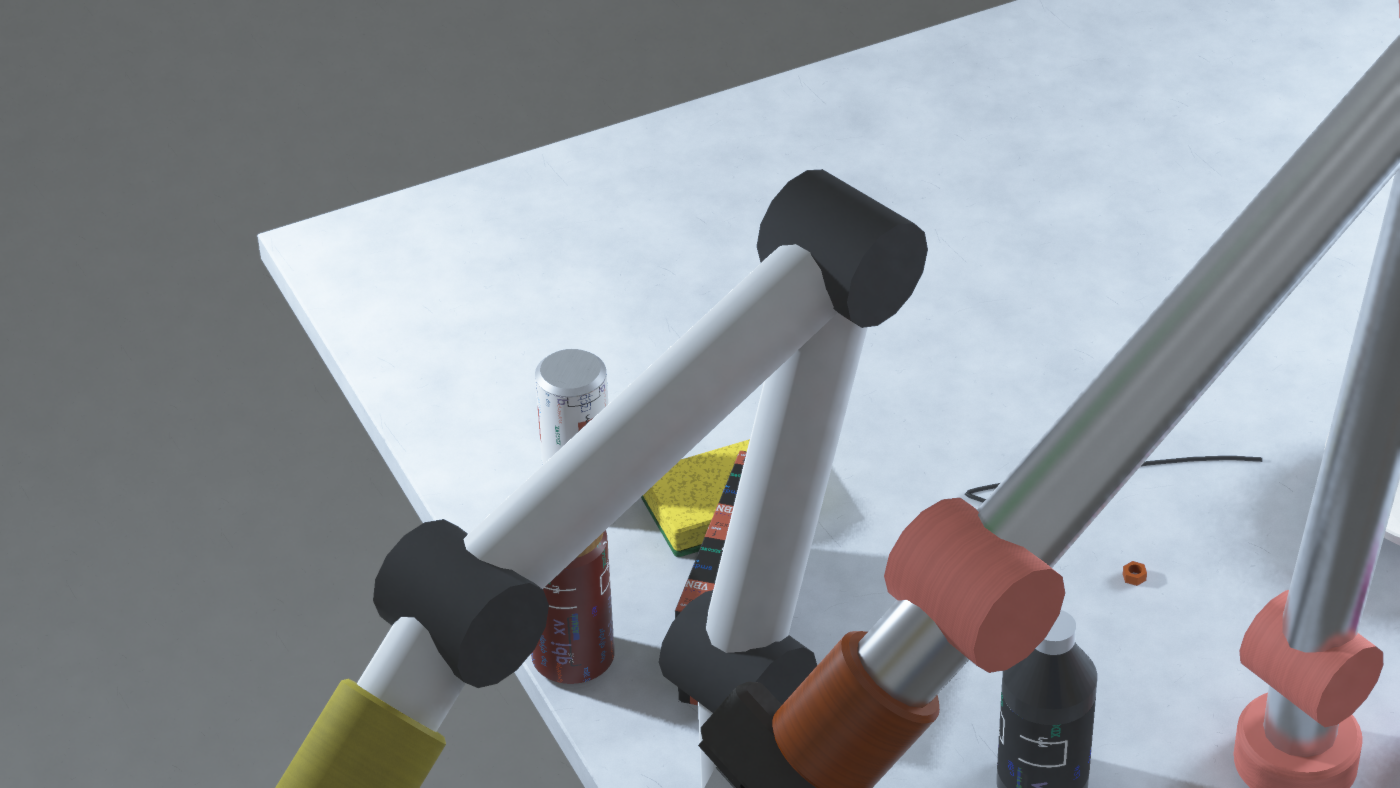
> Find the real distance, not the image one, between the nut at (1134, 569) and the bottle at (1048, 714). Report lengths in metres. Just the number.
0.27
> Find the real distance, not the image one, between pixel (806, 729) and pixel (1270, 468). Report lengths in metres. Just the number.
0.83
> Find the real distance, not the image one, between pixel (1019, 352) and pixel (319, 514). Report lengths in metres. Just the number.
1.41
